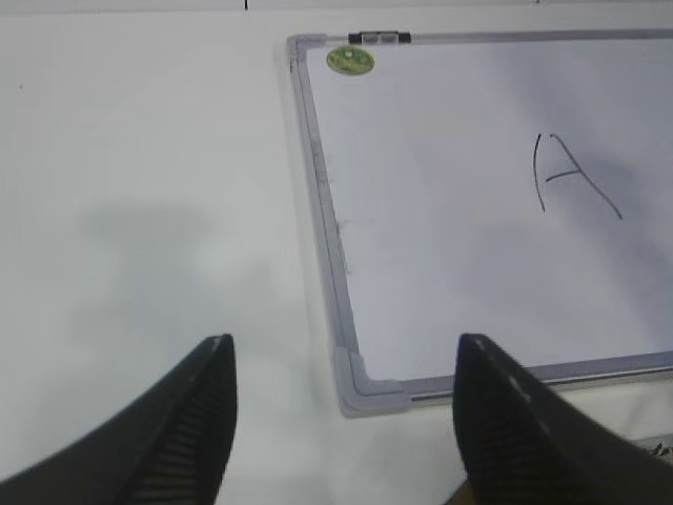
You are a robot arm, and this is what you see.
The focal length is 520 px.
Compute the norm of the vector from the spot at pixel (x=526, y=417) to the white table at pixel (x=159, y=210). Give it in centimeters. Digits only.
42.1
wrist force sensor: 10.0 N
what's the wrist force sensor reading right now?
10.0 N
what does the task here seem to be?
writing or wiping on a whiteboard
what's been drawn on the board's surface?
there are a few thin dark strokes that look like an unfinished or tilted letter a.
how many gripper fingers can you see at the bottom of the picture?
two
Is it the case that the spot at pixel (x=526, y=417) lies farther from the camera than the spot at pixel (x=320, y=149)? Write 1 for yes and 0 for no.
0
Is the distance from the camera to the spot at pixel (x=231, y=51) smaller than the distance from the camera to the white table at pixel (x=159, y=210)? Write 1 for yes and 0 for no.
0
